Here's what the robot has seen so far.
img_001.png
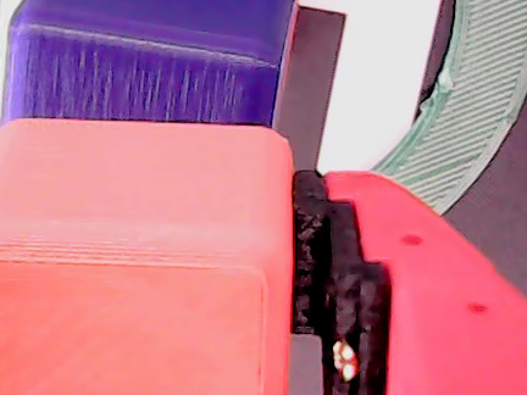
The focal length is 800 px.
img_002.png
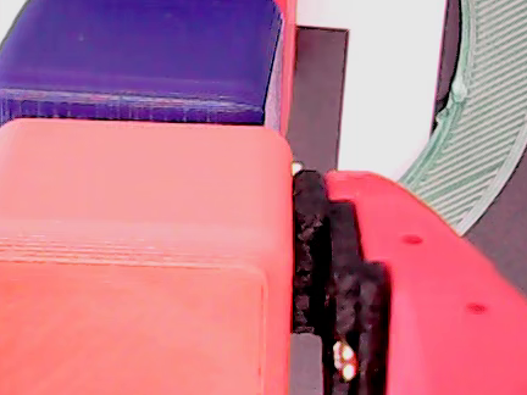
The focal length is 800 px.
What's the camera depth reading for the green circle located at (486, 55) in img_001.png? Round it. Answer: 19 centimetres
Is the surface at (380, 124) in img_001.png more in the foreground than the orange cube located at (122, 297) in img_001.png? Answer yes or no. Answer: No
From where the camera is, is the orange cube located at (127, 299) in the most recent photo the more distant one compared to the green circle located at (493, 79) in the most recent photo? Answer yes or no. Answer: No
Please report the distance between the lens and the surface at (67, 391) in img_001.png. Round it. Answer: 11 centimetres
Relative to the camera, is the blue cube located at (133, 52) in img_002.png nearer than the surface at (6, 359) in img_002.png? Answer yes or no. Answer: No
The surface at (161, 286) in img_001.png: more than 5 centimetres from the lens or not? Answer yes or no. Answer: Yes
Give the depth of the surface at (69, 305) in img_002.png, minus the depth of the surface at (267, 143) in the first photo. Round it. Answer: -2 centimetres
